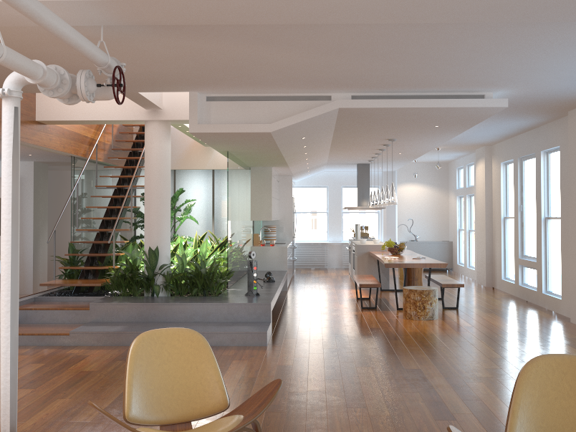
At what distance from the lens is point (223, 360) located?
6091mm

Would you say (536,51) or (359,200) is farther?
(359,200)

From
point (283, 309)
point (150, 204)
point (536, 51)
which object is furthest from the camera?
point (283, 309)

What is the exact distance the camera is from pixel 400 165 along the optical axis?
1465 centimetres

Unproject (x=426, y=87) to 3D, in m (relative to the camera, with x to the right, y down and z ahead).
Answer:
(1.45, -1.34, 6.58)

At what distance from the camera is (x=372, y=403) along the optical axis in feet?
15.2

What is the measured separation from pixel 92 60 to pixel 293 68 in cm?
212

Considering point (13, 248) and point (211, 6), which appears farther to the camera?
point (13, 248)

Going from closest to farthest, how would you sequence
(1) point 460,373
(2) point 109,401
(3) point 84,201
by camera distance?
1. (2) point 109,401
2. (1) point 460,373
3. (3) point 84,201

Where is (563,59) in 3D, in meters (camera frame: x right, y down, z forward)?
(2.36, -1.34, 5.36)

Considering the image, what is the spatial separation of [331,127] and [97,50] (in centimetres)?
451

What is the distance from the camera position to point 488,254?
12114 mm

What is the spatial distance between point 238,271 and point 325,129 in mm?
2969

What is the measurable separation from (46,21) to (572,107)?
6524mm

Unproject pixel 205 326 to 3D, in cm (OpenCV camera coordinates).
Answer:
(-90, 122, 707)

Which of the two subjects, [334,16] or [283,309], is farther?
[283,309]

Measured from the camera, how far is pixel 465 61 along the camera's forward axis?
5.47 meters

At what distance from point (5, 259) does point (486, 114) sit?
538 centimetres

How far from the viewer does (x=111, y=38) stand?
188 inches

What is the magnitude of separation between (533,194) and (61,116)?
7087 mm

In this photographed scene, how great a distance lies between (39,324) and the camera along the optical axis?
740cm

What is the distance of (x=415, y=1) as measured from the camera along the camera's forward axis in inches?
145

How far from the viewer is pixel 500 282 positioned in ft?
38.0
